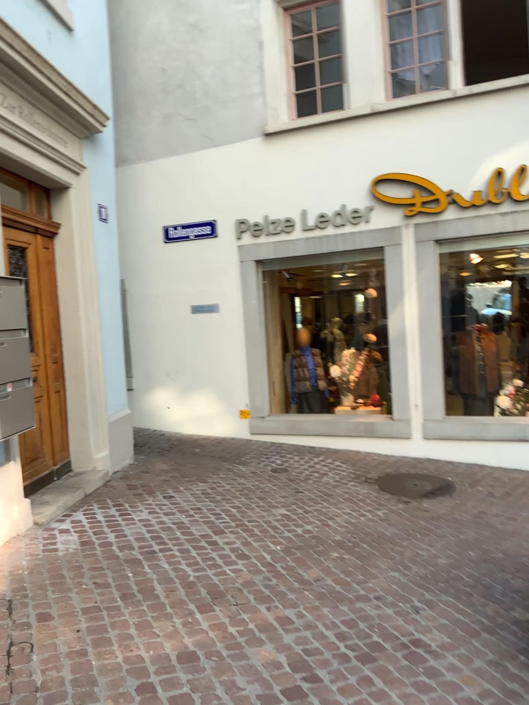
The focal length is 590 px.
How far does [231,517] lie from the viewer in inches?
173

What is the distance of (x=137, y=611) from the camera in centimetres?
291

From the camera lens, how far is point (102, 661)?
248 cm

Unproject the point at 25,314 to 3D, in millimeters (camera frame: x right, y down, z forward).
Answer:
(-1468, -223, 3600)

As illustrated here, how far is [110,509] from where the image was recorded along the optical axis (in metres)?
4.37

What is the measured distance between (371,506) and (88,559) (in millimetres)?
2368

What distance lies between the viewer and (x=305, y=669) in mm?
2508

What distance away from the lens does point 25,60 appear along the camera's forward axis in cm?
407

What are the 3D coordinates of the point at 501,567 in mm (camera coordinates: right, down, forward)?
(1501, 1381, 3756)

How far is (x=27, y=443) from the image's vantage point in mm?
4555

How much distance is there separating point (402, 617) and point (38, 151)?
154 inches

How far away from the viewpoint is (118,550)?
3641 millimetres

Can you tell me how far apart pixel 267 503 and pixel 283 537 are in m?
0.72

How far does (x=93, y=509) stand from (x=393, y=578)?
221 cm

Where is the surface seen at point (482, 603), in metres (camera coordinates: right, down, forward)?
(1.18, 1.38, 3.23)

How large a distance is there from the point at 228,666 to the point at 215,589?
0.71m

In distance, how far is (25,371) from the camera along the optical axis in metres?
3.56
